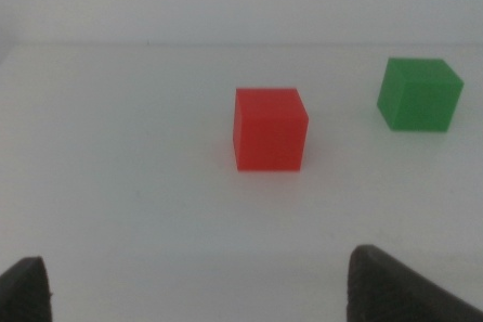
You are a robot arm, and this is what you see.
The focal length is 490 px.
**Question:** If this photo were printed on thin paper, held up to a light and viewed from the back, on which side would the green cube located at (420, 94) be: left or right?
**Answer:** left

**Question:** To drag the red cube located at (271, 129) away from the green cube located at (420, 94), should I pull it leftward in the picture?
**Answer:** yes

